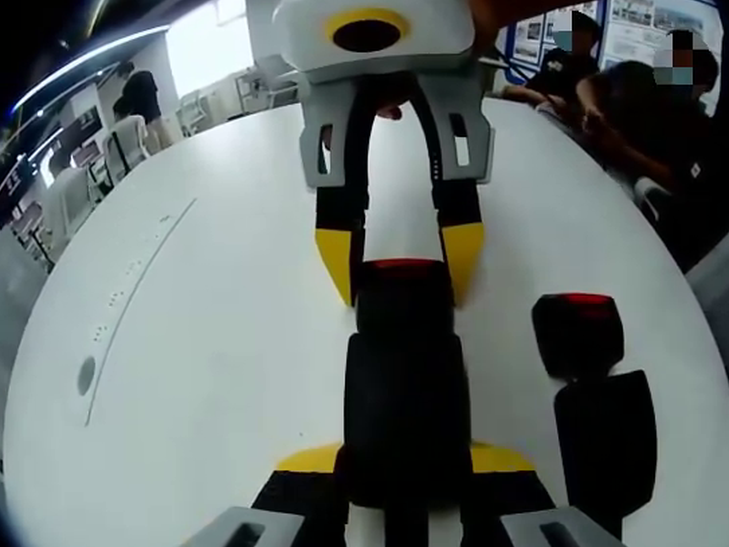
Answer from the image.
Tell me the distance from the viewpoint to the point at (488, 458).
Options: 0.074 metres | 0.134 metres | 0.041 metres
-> 0.074 metres
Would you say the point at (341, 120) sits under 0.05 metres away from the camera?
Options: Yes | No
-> No
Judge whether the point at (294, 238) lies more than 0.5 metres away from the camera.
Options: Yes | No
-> No
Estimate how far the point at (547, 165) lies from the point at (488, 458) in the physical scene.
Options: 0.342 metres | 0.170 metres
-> 0.342 metres
